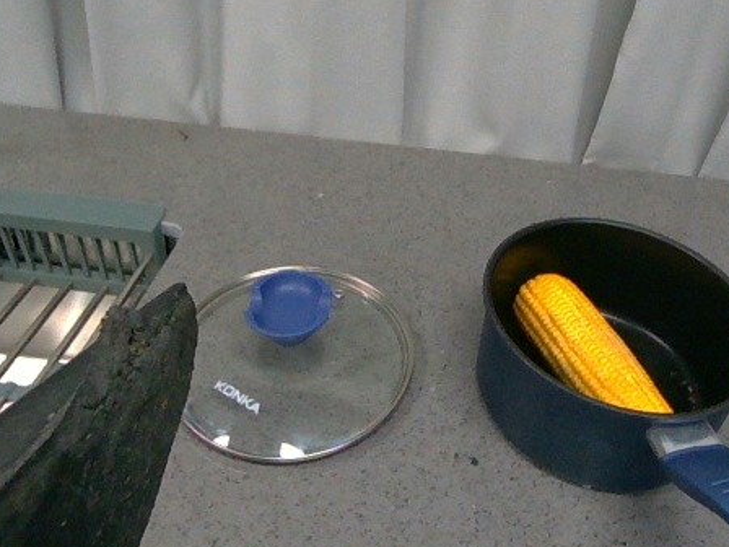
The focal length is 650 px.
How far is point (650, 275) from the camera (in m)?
0.468
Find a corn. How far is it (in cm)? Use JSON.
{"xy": [584, 350], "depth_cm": 40.9}
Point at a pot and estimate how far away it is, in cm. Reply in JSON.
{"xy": [674, 308], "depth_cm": 46.1}
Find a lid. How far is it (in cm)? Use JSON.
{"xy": [301, 370], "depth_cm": 45.1}
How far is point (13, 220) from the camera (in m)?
0.589
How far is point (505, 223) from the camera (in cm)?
61.3
